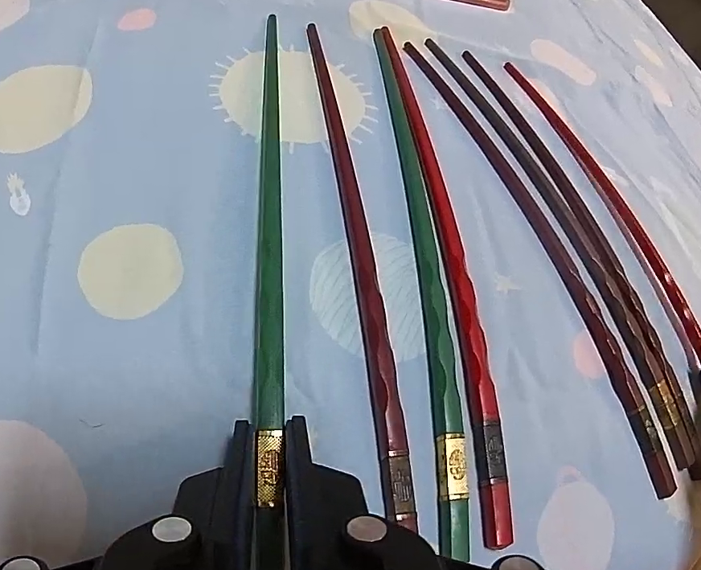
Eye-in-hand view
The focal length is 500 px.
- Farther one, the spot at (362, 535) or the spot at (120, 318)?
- That's the spot at (120, 318).
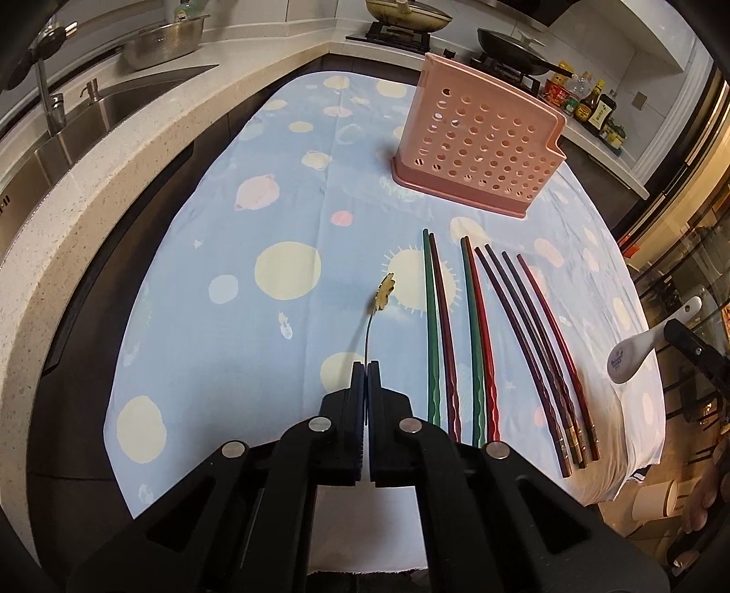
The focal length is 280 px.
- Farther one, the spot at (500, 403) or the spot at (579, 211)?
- That's the spot at (579, 211).
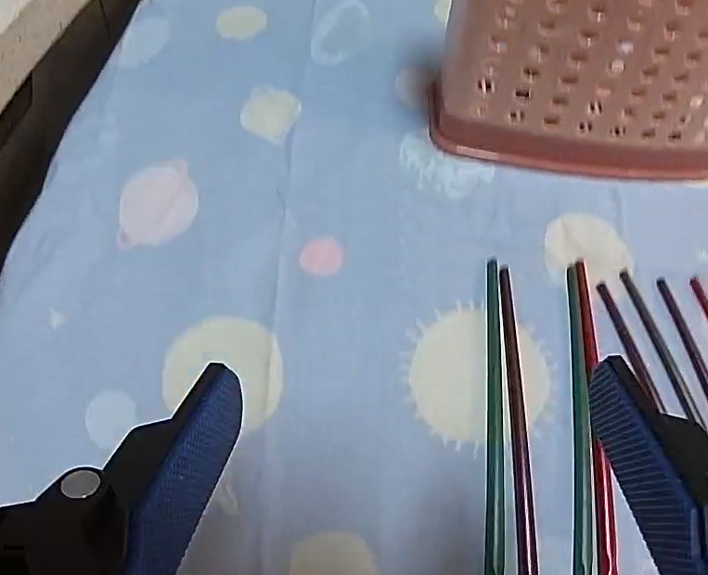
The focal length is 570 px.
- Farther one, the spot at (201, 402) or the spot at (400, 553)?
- That's the spot at (400, 553).
